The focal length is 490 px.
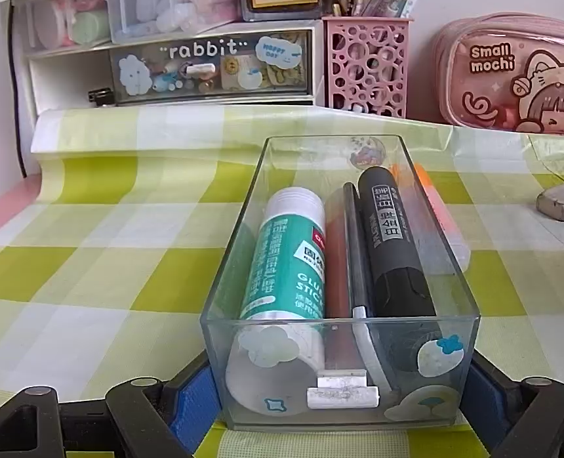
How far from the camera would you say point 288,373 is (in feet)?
0.41

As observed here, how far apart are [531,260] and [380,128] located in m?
0.15

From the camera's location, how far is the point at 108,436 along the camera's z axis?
0.09 m

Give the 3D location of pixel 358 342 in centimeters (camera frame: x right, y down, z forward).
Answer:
(1.9, 2.8, 11.9)

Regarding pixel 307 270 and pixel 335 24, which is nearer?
pixel 307 270

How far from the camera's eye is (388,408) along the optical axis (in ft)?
0.42

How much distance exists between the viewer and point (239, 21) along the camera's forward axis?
379 mm

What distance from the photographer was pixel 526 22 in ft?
1.11

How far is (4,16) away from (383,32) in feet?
1.01

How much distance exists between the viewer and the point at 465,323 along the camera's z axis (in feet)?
0.37

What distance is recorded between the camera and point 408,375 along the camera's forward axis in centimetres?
12.2

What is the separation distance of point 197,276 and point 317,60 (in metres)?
0.19

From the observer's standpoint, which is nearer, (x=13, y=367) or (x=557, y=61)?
(x=13, y=367)

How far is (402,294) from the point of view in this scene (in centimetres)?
13.9

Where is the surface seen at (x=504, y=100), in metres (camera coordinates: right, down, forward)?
(0.179, -0.107, 0.362)

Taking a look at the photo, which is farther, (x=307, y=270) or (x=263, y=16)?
(x=263, y=16)

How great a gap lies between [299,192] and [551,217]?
0.15 m

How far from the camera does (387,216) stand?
0.18m

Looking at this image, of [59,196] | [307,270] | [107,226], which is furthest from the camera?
[59,196]

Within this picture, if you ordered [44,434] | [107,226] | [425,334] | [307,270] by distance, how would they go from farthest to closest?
[107,226] > [307,270] > [425,334] > [44,434]

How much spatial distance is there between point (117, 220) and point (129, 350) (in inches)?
4.78

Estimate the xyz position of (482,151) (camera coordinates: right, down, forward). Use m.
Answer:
(0.145, -0.057, 0.334)

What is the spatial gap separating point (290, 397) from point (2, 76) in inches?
20.12
